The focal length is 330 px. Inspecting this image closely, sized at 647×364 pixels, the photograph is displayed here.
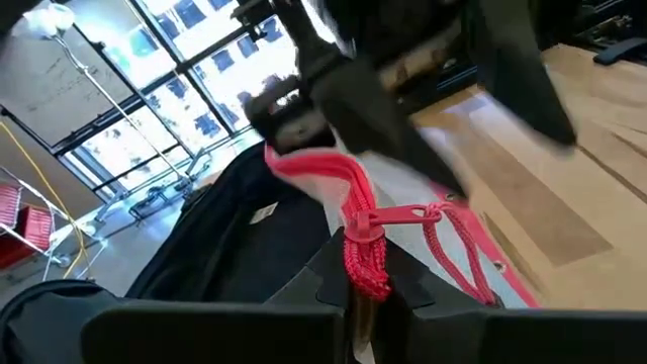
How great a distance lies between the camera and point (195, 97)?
9.607 feet

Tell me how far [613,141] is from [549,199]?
97 mm

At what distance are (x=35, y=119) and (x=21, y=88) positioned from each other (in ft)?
0.915

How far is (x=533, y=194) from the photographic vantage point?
326 millimetres

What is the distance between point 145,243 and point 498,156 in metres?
2.804

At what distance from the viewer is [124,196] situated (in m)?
3.394

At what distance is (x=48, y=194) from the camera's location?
10.167 feet

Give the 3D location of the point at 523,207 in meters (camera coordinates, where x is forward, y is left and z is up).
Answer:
(0.321, -0.194, -0.022)

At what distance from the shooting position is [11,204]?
8.941 ft

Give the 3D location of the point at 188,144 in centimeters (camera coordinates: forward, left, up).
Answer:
(316.2, 133.7, 39.8)

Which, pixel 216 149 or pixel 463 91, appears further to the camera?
pixel 216 149

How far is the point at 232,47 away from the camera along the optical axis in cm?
271.5

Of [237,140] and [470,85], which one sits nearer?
[470,85]

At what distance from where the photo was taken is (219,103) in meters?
2.985

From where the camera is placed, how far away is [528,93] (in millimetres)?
138

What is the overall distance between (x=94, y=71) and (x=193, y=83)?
0.758m

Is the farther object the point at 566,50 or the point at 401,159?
the point at 566,50
